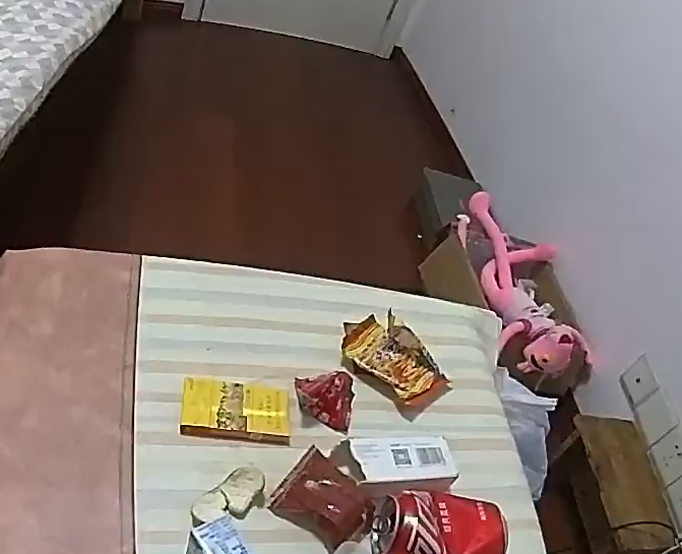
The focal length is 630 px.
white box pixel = (405,458)
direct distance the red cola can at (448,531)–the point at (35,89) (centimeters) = 86
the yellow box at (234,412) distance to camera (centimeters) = 55
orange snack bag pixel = (393,357)
